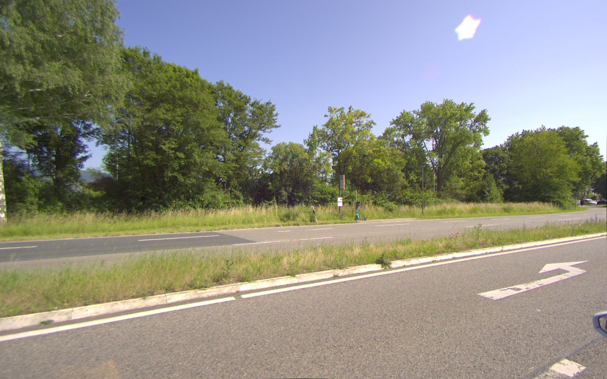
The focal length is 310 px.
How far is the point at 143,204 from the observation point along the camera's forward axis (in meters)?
24.7

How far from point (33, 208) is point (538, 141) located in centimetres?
6112

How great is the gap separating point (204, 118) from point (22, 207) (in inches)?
515

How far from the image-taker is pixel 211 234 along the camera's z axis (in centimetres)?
1346

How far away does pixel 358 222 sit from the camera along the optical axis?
19161 mm

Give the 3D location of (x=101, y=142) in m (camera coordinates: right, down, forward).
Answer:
(-14.33, -3.33, 21.87)

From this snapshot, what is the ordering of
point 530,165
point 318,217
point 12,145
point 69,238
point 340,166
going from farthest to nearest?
point 530,165 > point 340,166 > point 318,217 > point 12,145 > point 69,238

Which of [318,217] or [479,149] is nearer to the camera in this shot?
[318,217]

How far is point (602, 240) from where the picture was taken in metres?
9.87

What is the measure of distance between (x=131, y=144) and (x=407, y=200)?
33.7m

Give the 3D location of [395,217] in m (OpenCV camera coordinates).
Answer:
(7.31, 1.98, 25.24)

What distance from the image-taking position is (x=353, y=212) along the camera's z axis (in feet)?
83.4

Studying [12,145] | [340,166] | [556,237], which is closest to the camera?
[556,237]

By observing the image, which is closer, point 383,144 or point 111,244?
point 111,244

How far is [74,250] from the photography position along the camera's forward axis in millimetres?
8869

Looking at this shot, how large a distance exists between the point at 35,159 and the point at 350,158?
31.5 m

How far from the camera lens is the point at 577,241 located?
31.6 ft

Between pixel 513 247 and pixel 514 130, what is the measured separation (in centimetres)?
7997

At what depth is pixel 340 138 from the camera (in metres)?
39.8

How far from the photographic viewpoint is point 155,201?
25.3m

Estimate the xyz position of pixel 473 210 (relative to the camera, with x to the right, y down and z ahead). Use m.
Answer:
(17.32, 1.90, 32.13)

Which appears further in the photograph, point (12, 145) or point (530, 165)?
point (530, 165)

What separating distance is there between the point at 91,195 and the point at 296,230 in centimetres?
1956
